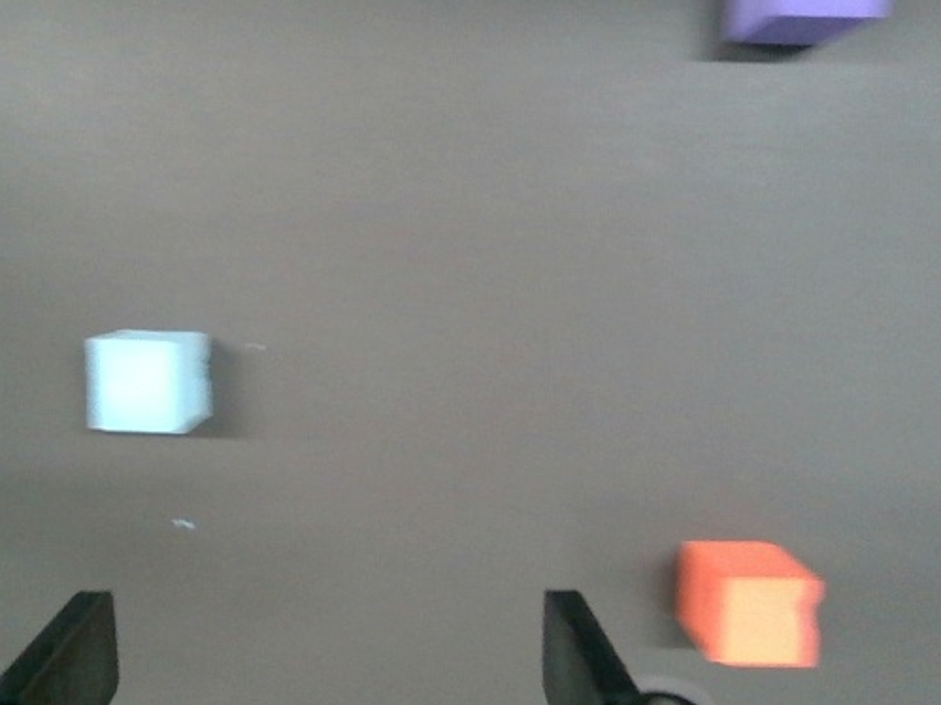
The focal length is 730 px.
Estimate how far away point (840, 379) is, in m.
0.52
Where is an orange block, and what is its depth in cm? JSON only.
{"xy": [749, 600], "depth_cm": 49.0}
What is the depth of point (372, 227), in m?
0.52
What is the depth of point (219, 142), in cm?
52.2
